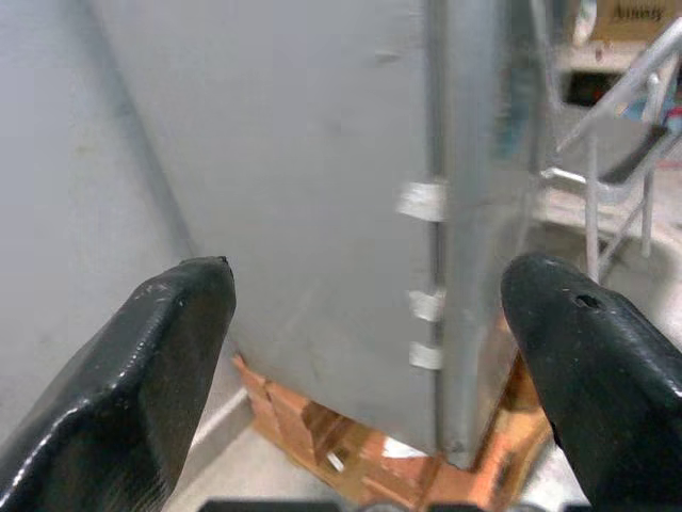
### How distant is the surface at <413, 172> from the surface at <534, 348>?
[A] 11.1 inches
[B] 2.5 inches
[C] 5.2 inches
[A] 11.1 inches

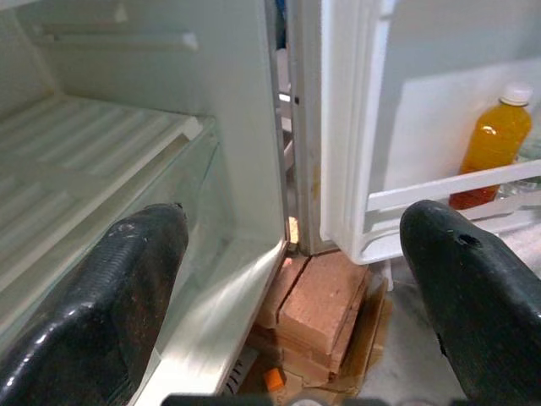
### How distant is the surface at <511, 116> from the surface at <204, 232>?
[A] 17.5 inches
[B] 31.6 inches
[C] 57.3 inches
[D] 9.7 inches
[A] 17.5 inches

